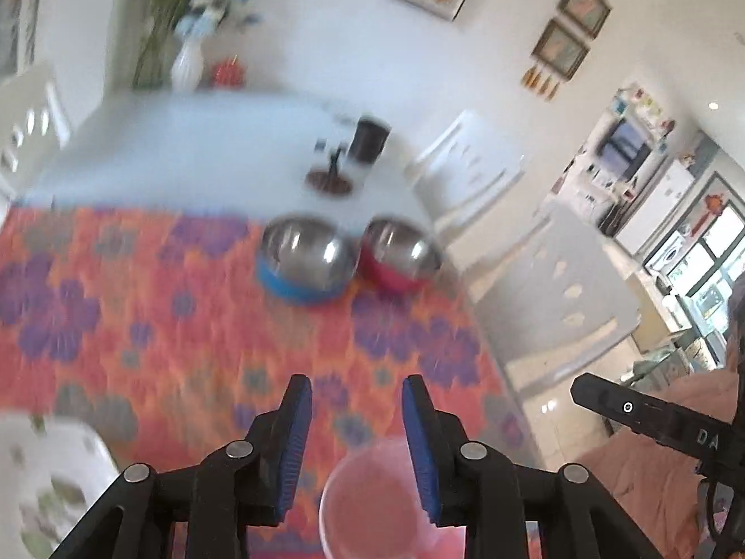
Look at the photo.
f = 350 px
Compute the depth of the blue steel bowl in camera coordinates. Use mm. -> Roughly 428 mm
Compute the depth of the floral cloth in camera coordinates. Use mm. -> Roughly 317 mm
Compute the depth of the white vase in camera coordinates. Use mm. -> Roughly 692 mm
